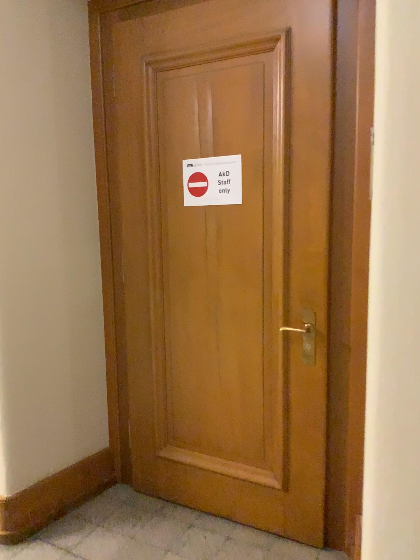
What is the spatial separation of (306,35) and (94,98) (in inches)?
43.1

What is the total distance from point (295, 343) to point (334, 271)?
35cm

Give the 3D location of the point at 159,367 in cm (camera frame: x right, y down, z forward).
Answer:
(-25, 47, 234)

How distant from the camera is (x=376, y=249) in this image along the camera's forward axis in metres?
1.28

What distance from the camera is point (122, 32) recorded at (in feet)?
7.38

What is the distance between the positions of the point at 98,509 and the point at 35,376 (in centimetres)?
78

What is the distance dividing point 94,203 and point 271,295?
3.47 ft

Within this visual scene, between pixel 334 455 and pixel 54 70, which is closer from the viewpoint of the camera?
pixel 334 455

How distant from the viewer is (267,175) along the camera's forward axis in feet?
6.41

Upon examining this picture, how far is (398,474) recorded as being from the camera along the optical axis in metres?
1.30

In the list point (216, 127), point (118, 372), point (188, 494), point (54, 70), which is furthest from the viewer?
point (118, 372)

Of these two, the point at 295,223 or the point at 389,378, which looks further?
the point at 295,223

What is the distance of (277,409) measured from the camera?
2066 mm

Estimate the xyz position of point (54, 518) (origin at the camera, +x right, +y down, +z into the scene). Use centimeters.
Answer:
(-76, 121, 229)

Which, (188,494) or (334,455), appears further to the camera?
(188,494)

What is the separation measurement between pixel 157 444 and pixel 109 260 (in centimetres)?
99

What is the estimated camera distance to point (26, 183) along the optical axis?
209 centimetres

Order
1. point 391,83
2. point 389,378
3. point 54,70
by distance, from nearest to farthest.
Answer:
point 391,83
point 389,378
point 54,70

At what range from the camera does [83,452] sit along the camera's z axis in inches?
97.3

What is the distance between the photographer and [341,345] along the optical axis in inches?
76.3

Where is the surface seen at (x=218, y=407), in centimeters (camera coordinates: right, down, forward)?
(5, 64, 223)

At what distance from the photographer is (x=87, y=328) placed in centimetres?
244

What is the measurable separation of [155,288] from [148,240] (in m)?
0.24
